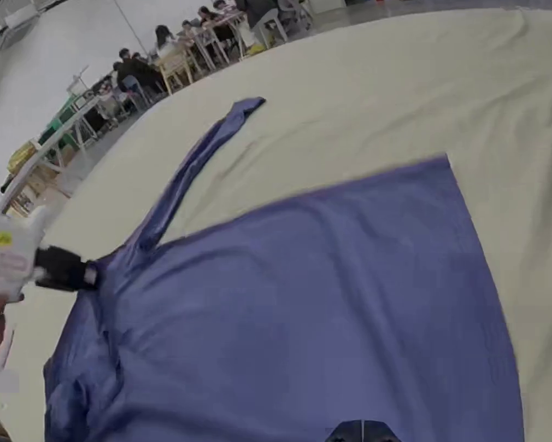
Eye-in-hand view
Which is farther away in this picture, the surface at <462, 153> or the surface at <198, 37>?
surface at <198, 37>
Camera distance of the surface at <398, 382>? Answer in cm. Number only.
16.5
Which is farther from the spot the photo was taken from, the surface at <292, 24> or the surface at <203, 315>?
surface at <292, 24>
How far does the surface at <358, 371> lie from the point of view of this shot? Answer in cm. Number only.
18.3
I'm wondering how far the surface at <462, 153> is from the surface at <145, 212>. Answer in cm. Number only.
50.6
